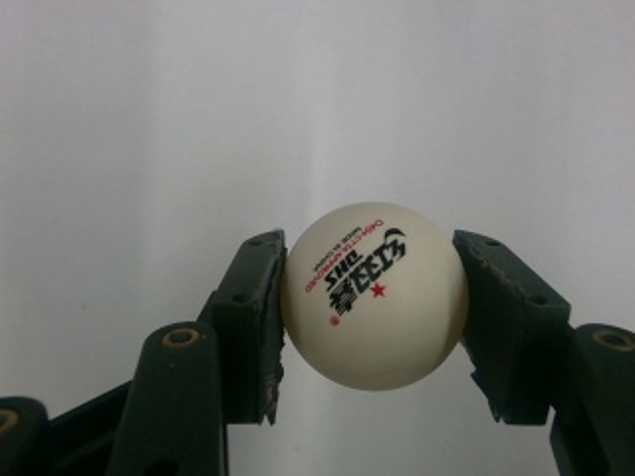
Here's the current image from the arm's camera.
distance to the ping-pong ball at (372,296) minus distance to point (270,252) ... -0.9 inches
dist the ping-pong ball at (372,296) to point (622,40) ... 8.3 inches
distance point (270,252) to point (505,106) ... 6.0 inches
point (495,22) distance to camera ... 7.5 inches
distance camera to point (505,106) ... 7.5 inches
